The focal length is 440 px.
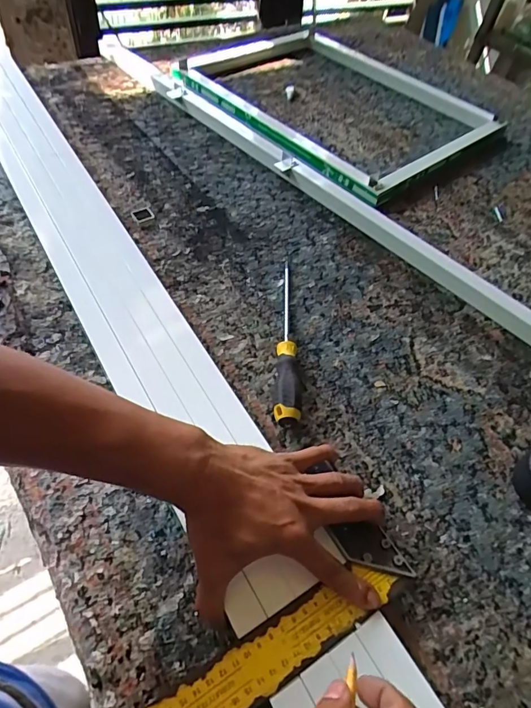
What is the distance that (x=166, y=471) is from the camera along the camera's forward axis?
0.301 m

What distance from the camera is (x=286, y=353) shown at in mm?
487

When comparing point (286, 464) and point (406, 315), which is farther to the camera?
point (406, 315)

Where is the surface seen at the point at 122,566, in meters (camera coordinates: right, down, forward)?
(-0.117, 0.174, 0.360)

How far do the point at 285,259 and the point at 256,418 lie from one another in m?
0.249

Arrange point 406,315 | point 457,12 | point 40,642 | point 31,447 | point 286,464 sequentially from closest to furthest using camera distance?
point 31,447, point 286,464, point 406,315, point 40,642, point 457,12

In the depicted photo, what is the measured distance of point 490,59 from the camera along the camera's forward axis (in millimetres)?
2048

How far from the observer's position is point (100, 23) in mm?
1685

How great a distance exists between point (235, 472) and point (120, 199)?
0.507 metres

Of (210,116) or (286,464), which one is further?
(210,116)

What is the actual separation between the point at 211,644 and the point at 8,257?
514mm

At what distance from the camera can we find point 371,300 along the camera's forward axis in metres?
0.576

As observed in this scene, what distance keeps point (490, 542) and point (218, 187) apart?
59.5cm

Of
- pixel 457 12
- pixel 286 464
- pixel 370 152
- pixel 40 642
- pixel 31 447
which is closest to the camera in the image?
pixel 31 447

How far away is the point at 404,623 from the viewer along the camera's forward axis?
354 millimetres

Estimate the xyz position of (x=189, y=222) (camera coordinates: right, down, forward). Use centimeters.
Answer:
(-11.0, -19.0, 63.8)

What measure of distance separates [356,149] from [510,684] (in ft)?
2.564

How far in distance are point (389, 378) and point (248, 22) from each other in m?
1.935

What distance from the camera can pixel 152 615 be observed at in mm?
341

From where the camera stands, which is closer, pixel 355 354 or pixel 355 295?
pixel 355 354

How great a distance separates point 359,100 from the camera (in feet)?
3.060

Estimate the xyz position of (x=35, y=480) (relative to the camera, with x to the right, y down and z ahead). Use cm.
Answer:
(-21.0, 11.5, 40.1)

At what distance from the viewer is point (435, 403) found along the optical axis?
1.595 ft
